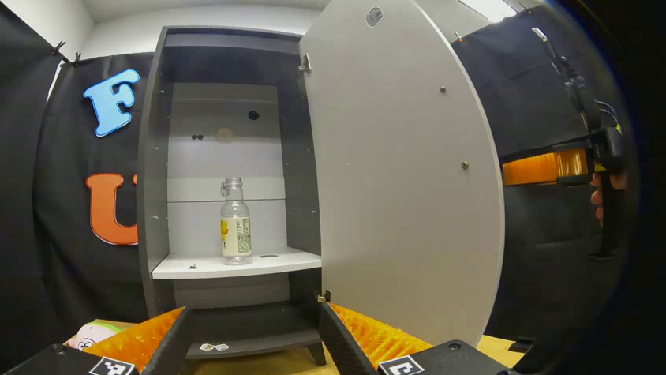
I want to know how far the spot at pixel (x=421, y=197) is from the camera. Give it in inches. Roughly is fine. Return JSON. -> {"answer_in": 11}
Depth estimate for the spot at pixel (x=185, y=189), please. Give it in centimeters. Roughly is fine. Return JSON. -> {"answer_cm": 59}
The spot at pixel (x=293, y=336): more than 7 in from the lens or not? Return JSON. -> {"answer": true}
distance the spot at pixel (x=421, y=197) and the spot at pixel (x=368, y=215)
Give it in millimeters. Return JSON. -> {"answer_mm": 107}
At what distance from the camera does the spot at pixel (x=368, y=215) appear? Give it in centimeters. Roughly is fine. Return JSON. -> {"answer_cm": 38}
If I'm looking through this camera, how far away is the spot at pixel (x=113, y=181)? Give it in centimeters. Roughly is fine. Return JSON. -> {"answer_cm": 63}
